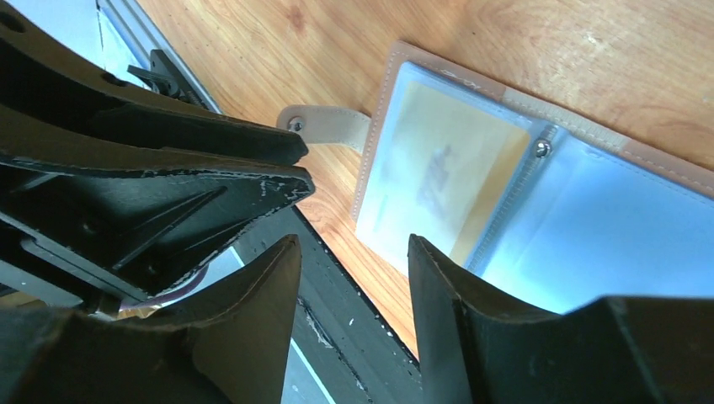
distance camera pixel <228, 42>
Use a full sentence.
Pixel <228, 42> appears at a camera distance of 0.274 metres.
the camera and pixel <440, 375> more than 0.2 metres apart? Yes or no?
no
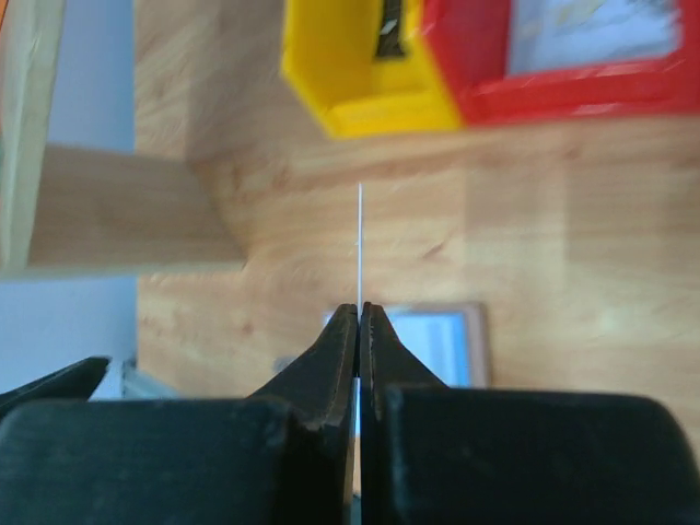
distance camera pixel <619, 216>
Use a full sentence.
Pixel <619, 216> appears at a camera distance of 0.241 metres.
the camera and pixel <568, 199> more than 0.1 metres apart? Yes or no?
yes
